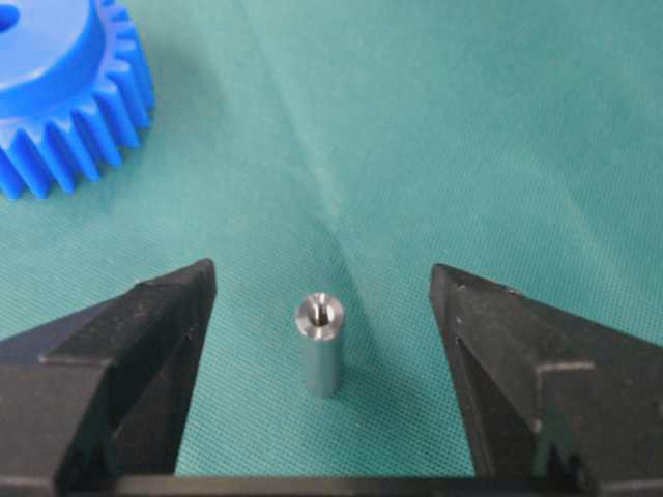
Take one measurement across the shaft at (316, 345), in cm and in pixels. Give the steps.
True size ≈ 1.0 cm
Endpoints: (301, 345), (342, 345)
Size in pixels = 342 - 301 = 41 px
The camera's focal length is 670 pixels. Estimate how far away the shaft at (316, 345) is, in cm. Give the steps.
Depth = focal length × true size / size in pixels = 670 × 1.0 / 41 = 16.3 cm
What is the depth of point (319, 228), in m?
0.23
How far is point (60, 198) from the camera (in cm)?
23.3
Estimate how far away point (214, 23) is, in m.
0.27
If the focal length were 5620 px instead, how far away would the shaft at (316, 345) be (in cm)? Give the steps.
Depth = focal length × true size / size in pixels = 5620 × 1.0 / 41 = 137.1 cm
